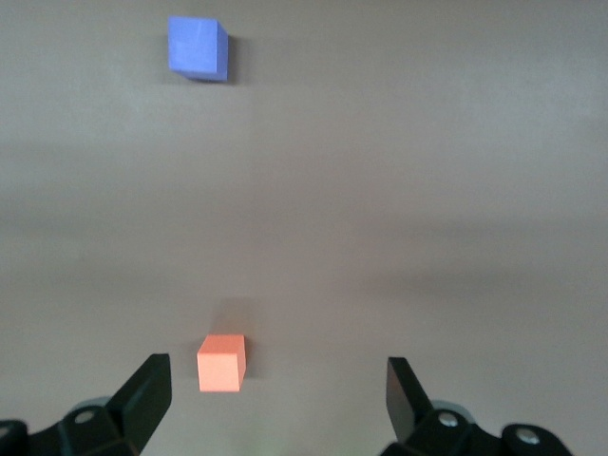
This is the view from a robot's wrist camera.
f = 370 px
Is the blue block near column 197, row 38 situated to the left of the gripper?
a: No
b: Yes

b

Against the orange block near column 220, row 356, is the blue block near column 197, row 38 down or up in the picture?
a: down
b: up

b

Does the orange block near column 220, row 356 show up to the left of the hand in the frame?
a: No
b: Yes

b

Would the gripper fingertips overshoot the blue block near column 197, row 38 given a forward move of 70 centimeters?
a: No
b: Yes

b

